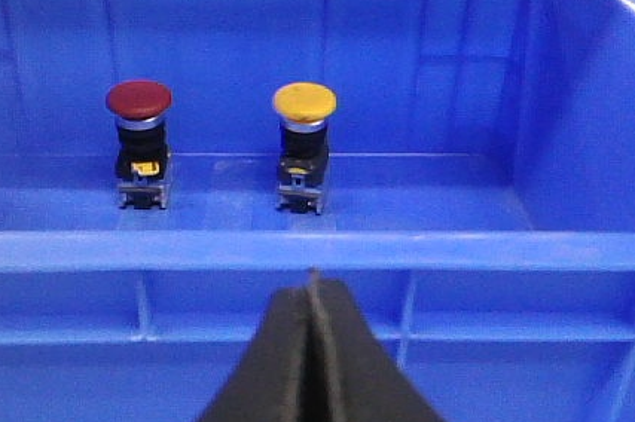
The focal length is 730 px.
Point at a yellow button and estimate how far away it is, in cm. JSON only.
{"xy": [305, 101], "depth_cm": 40.8}
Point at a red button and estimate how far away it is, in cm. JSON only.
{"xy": [139, 98], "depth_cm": 40.9}
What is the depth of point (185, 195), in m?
0.444
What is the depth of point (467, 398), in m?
0.203
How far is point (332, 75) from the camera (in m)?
0.459
